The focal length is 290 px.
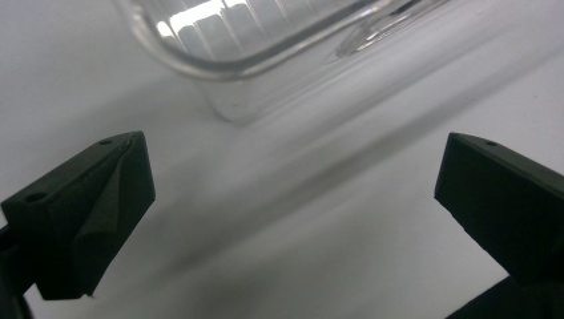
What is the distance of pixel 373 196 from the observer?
0.396 feet

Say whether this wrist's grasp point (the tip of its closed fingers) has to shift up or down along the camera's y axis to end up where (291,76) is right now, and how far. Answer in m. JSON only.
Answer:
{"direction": "up", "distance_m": 0.028}

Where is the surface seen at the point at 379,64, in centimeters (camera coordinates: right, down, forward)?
(4.0, -3.9, 11.8)

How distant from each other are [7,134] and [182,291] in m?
0.084

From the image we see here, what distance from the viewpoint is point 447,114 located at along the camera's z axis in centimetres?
12.3

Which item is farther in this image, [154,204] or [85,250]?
[154,204]

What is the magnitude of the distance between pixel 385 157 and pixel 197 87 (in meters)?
0.080

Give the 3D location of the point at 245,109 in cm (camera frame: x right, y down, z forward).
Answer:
(-1.4, -1.9, 11.1)

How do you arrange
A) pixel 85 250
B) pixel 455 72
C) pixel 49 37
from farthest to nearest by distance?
pixel 455 72, pixel 49 37, pixel 85 250

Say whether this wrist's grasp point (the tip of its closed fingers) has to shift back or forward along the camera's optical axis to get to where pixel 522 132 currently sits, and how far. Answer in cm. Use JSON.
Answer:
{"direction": "forward", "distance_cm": 2.1}

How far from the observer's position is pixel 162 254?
0.109 m

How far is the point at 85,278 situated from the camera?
61mm

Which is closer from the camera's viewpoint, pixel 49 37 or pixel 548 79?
pixel 49 37

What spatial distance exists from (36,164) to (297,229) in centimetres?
9.8

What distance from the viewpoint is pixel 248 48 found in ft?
0.362

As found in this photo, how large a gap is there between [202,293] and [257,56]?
9.4 centimetres

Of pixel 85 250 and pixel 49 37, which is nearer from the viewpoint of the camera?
pixel 85 250

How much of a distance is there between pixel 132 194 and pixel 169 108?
0.042 meters

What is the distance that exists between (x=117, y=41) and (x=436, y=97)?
0.128 m

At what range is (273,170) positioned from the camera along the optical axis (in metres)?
0.114

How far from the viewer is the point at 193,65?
10.8 cm

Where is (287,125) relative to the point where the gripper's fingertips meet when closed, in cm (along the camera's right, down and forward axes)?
(-0.2, -0.9, 0.6)

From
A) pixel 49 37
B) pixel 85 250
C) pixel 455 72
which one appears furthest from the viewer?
pixel 455 72

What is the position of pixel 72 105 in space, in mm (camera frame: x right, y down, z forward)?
(-75, -19, 103)

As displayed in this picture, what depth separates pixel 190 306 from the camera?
0.112 metres

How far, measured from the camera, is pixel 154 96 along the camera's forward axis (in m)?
0.106

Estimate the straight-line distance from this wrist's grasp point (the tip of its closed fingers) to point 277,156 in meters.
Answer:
0.010
